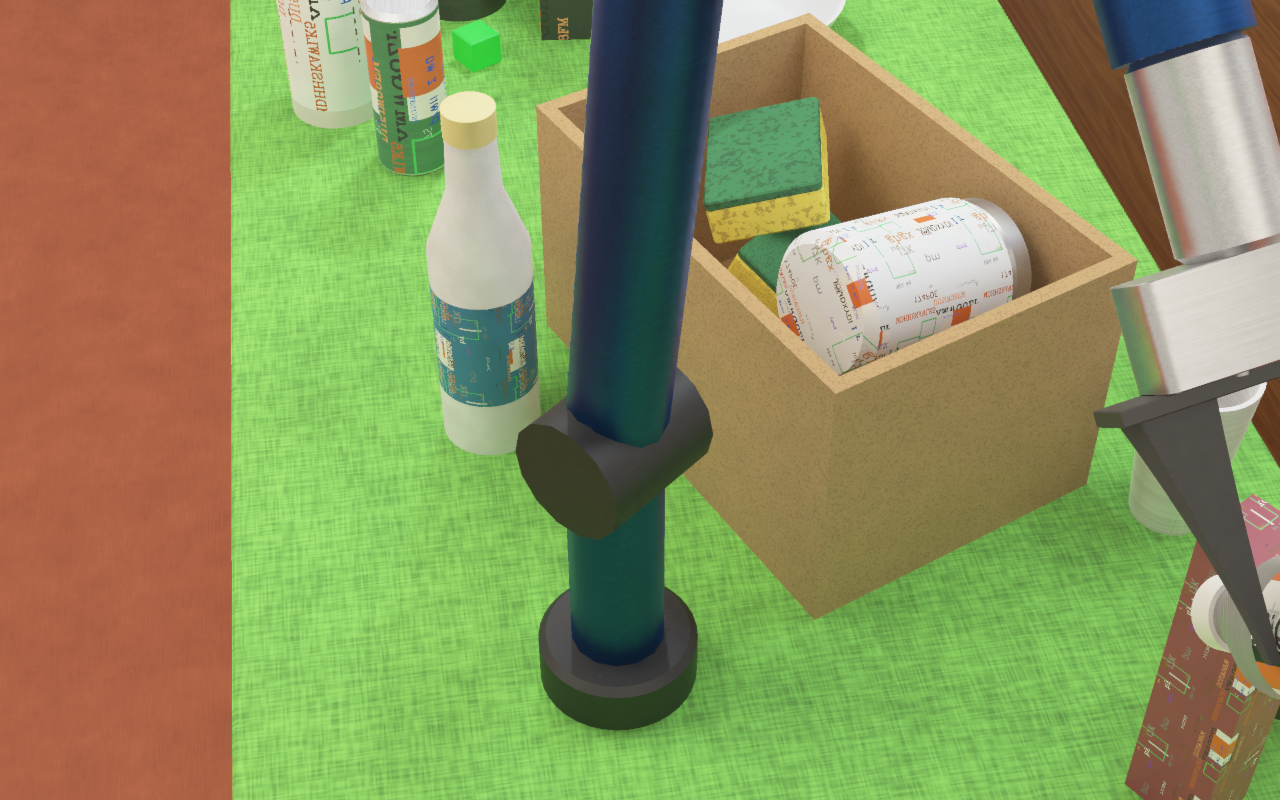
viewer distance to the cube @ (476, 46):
141.3 centimeters.
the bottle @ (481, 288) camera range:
102.5 centimeters.
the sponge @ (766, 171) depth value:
107.1 centimeters.
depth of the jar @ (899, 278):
96.7 centimeters.
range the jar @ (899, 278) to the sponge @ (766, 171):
14.0 centimeters.
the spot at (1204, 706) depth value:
85.7 centimeters.
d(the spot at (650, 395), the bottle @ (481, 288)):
23.4 centimeters.
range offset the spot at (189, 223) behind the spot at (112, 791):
72.2 centimeters.
